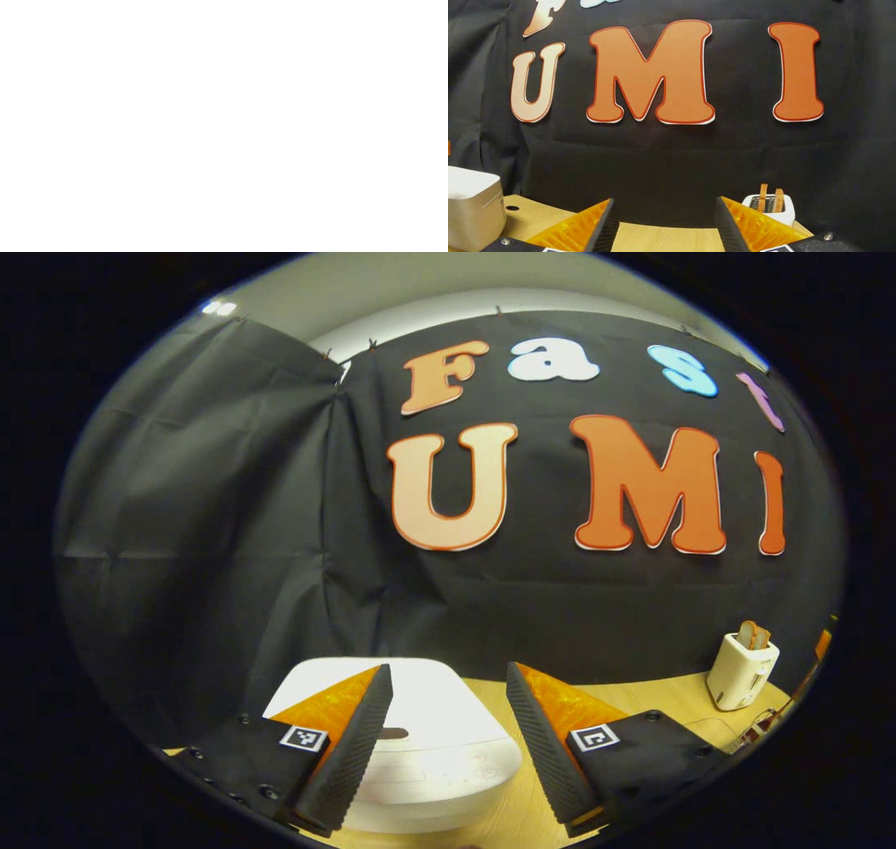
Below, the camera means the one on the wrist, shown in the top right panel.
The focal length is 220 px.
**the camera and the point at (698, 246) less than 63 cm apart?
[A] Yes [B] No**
A

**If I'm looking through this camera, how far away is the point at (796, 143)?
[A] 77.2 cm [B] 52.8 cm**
B

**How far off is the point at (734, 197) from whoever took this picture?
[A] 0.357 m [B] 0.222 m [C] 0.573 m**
C

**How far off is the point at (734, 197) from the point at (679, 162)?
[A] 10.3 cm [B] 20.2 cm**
B

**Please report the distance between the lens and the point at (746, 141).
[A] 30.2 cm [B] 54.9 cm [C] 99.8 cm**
B

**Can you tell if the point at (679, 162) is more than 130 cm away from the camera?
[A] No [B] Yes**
A

